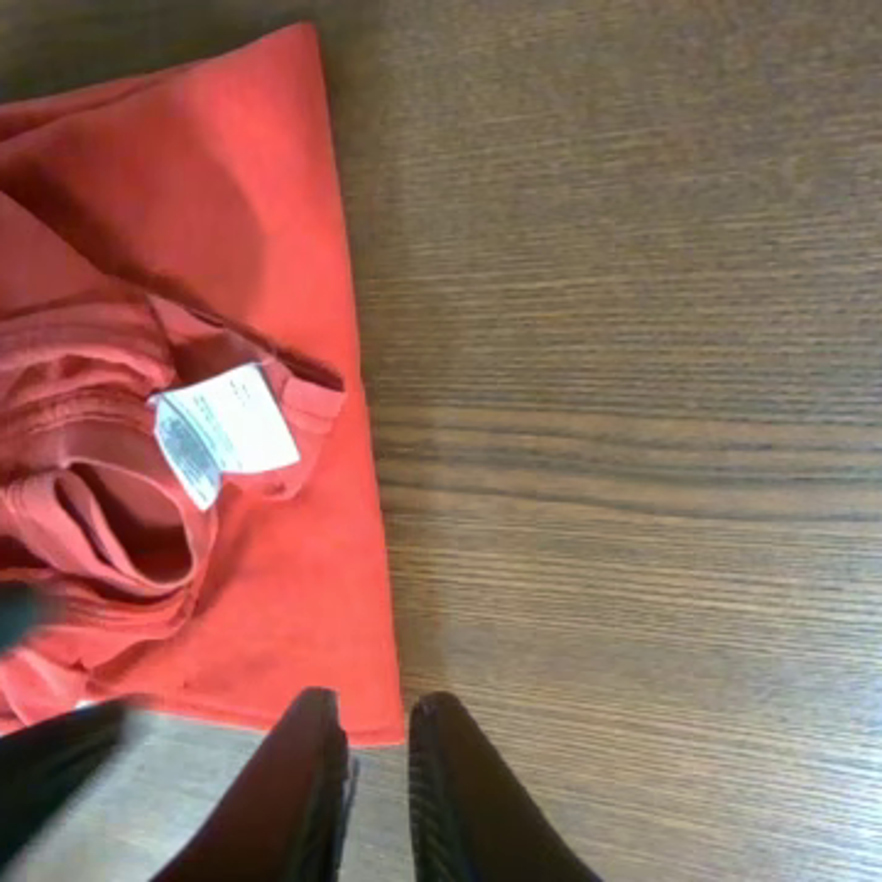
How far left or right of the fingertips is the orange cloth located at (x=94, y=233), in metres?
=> left by 0.100 m
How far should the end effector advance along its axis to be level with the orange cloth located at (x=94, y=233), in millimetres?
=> 211 mm
